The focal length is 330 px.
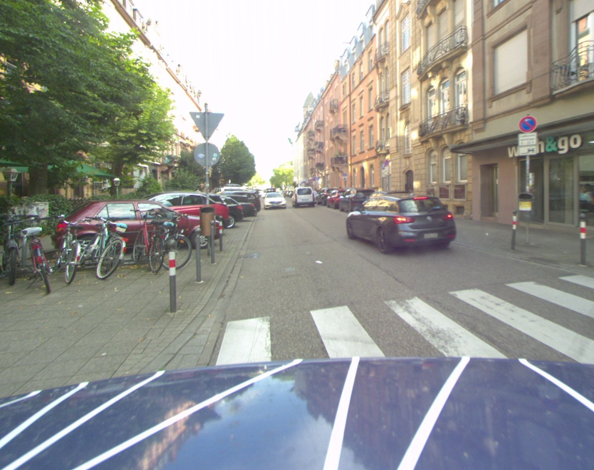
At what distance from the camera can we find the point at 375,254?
8.31 m

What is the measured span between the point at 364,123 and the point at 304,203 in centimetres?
891

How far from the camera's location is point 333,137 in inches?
1557

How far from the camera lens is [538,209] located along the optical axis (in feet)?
33.9

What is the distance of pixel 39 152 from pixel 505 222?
14270 millimetres

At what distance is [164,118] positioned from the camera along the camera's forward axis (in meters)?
18.5

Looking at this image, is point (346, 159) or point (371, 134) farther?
point (346, 159)

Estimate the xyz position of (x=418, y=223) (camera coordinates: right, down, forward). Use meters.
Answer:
(2.57, -0.23, 6.49)

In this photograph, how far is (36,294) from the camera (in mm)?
5781

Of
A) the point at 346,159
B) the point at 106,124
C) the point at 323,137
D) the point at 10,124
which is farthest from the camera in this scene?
the point at 323,137

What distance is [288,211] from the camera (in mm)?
25501

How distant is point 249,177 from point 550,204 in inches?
2685

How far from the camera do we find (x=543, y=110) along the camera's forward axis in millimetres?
8956

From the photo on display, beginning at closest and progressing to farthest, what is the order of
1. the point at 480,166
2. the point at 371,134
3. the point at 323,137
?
the point at 480,166 < the point at 371,134 < the point at 323,137

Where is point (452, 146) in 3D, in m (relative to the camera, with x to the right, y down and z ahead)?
(7.65, -4.28, 14.47)

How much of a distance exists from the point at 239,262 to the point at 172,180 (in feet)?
103

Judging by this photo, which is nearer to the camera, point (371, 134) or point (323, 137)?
point (371, 134)

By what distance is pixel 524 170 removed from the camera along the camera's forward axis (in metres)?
10.2

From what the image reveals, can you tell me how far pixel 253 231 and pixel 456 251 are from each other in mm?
9603

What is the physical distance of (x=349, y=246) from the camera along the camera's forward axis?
9736mm

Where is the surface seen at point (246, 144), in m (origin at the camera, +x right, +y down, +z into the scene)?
(-9.95, -18.90, 68.75)

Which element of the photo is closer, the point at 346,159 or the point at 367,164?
the point at 367,164

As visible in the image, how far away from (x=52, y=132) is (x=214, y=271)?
475 cm
